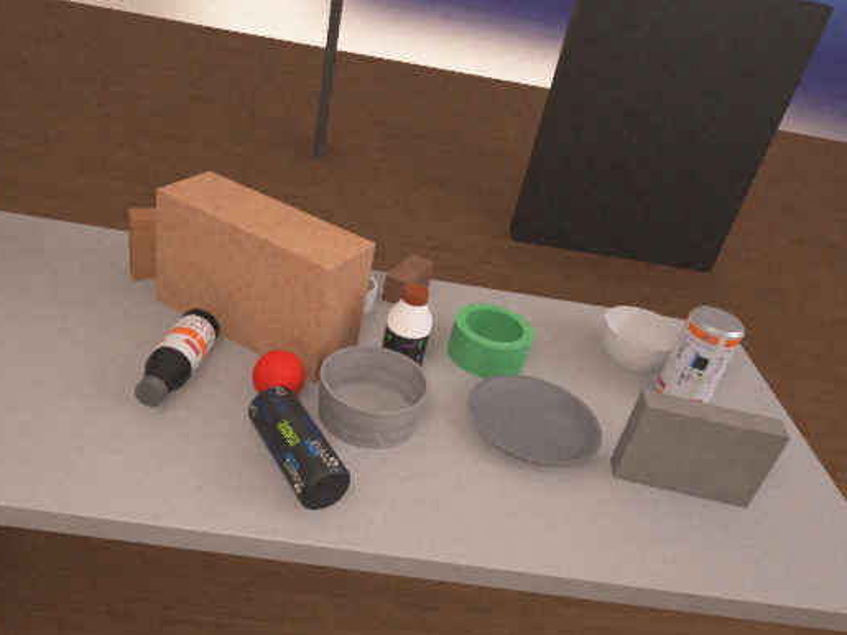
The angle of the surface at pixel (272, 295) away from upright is 0°.
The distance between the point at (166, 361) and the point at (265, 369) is 4.1 inches.
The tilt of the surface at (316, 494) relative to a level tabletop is 89°.
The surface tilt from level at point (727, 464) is 90°.
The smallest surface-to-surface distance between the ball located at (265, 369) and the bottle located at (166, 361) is 2.5 inches.
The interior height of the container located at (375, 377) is 1.9 inches.
